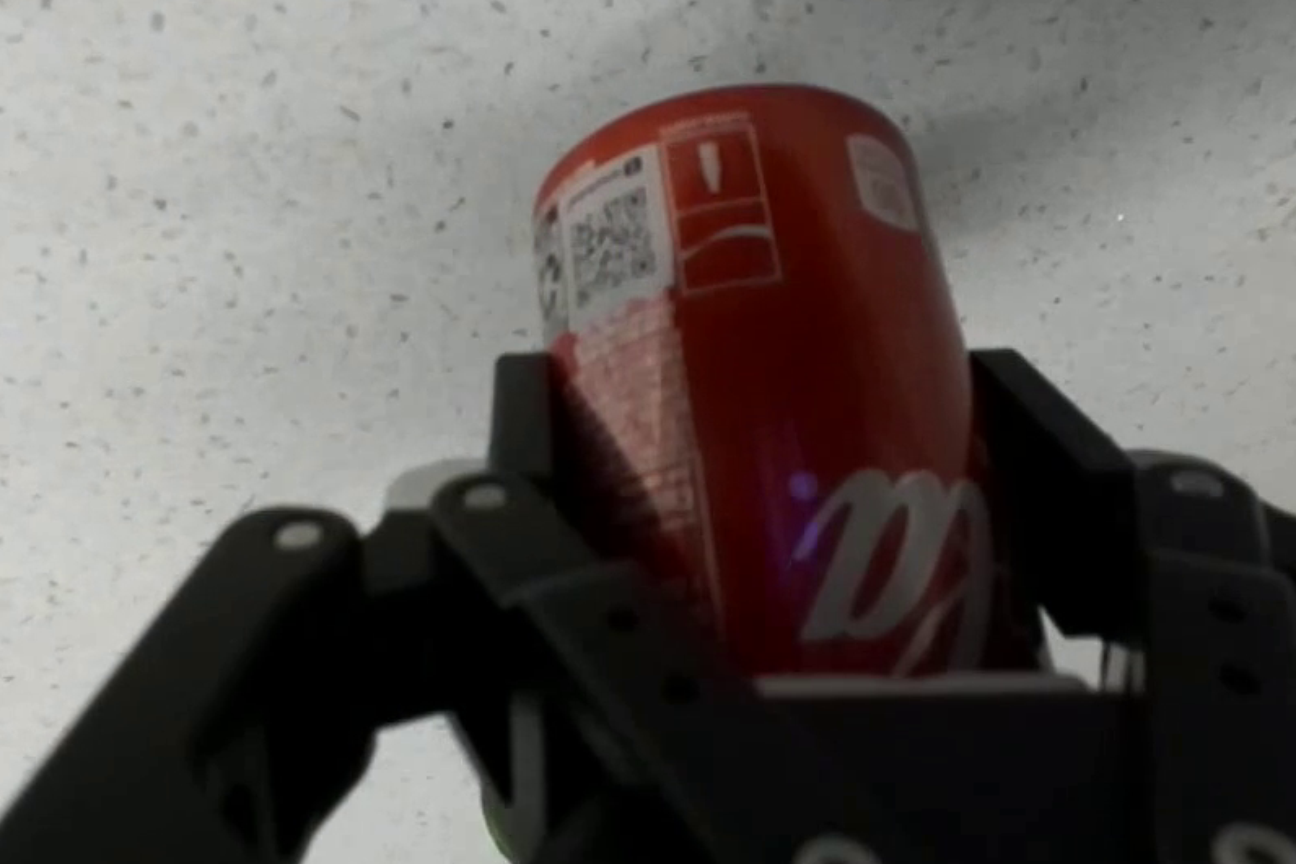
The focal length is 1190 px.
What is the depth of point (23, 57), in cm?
19.2
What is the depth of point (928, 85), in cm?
22.3
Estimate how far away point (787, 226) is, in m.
0.146
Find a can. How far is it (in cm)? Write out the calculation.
Pixel: (790, 316)
Edges: (564, 410), (970, 366)
Size in pixels = √((970 − 564)² + (410 − 366)²) = 408 px
Actual size ≈ 5.1 cm
Depth = focal length × actual size / size in pixels = 1190 × 5.1 / 408 = 14.9 cm
